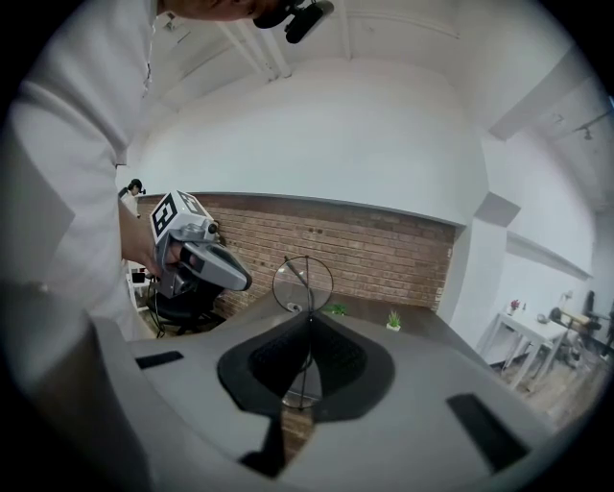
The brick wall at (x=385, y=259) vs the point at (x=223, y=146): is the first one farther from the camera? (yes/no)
No

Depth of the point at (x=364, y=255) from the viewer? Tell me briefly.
The point at (x=364, y=255) sits about 1018 millimeters away.

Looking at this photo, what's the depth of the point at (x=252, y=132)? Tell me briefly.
Maybe 1099 millimeters.

